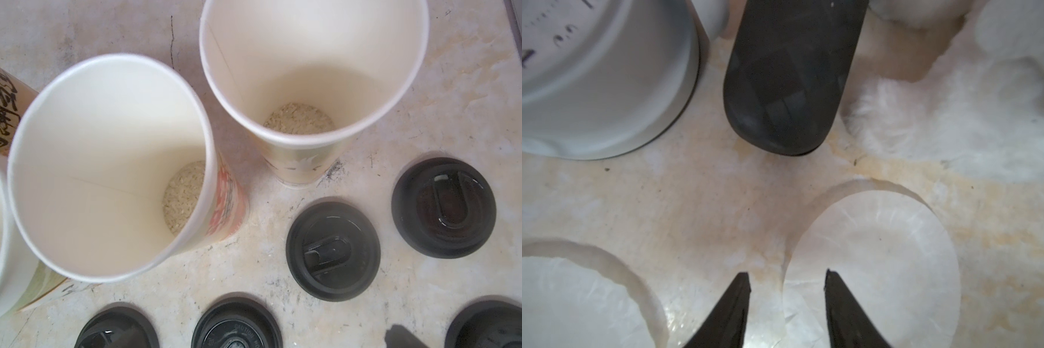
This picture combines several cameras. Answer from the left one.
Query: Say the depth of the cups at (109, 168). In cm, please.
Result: 15.6 centimetres
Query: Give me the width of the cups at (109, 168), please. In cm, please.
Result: 8.9 centimetres
